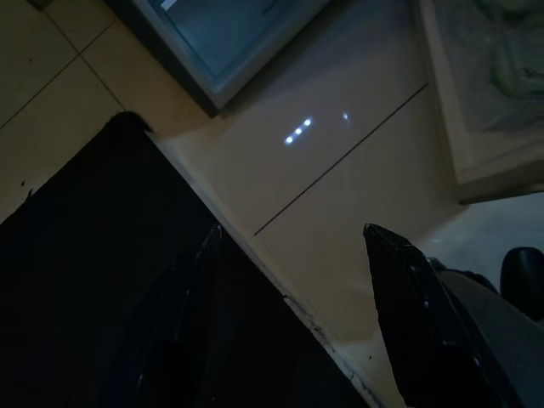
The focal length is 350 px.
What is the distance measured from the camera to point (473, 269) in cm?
65.0

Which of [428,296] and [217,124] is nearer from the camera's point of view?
[428,296]

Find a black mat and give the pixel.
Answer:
[93, 280]

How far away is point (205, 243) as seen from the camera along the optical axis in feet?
0.311

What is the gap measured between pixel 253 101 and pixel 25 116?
0.562 metres

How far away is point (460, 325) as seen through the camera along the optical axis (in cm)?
6.9

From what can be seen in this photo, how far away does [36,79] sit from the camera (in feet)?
2.729

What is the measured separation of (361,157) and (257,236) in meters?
0.263

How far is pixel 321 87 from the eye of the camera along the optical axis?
2.369ft

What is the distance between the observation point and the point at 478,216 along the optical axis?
0.652 m

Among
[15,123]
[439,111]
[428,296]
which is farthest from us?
[15,123]

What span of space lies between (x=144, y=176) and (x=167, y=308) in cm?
73.3

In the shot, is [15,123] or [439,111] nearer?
[439,111]

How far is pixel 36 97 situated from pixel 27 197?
243 millimetres

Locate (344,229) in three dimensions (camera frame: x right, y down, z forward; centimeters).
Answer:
(13.8, 5.2, 68.9)

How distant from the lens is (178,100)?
0.760 meters

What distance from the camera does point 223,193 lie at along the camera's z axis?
2.382ft

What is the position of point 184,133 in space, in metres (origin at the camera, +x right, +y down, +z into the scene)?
(-0.195, -0.149, 0.749)
